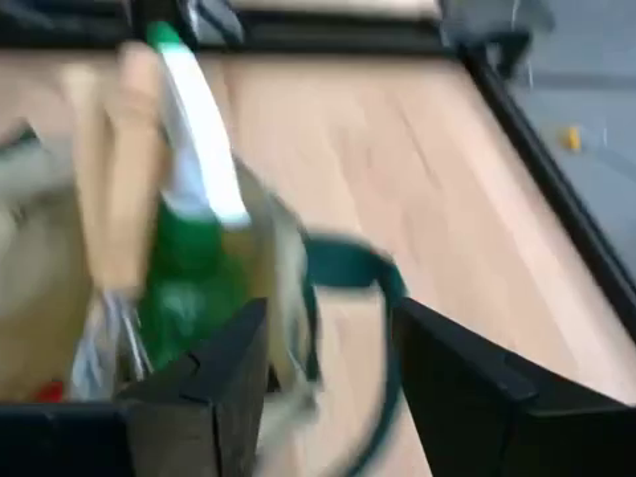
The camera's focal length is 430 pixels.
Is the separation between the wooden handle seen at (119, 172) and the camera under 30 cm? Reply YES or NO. YES
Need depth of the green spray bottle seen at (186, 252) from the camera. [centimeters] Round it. It's about 18 cm away.
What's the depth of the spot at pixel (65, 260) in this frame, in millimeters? Approximately 180 mm.
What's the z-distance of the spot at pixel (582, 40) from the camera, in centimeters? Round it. About 258 cm from the camera.
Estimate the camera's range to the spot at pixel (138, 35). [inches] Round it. That's 16 in.
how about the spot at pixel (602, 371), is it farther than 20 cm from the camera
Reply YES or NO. YES
